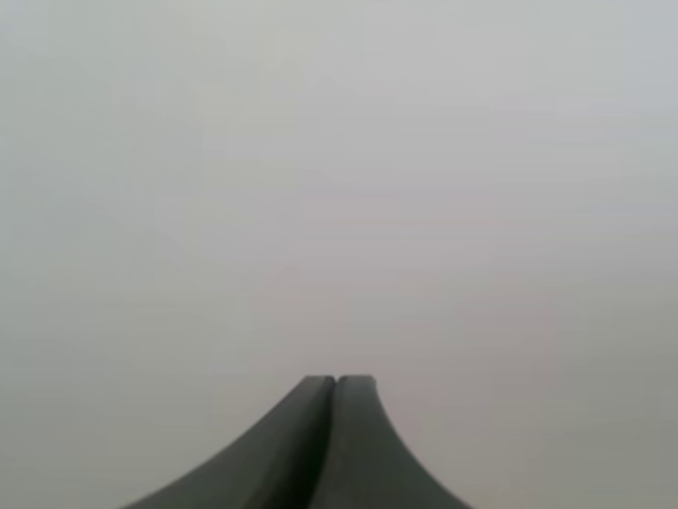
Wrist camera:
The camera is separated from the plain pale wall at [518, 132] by 47 centimetres.
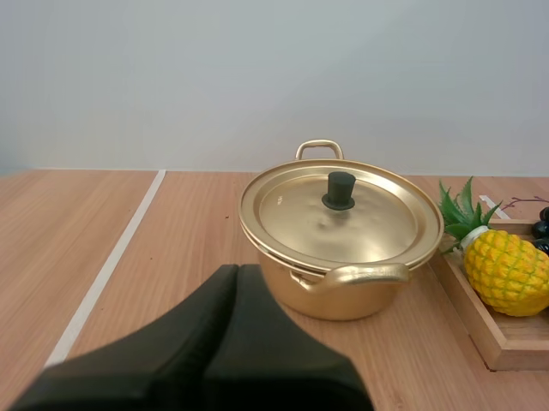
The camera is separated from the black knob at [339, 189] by 27 centimetres.
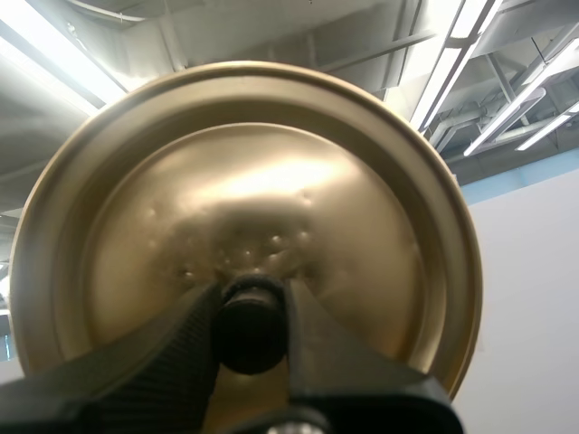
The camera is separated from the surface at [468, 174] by 453 centimetres.
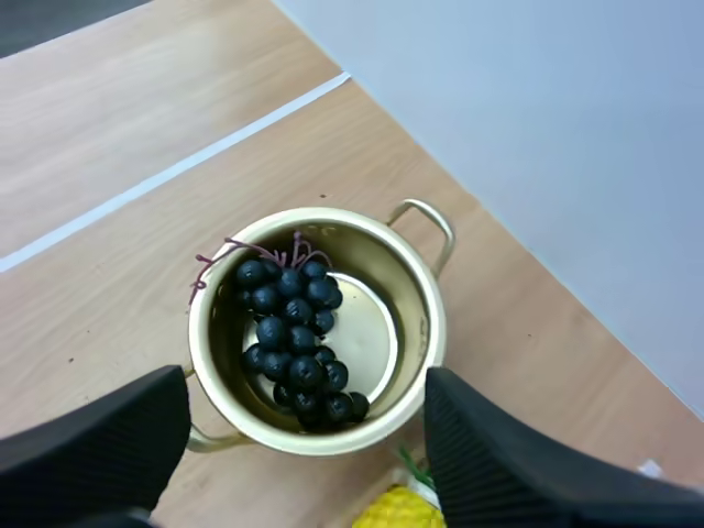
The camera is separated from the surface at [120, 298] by 34 centimetres.
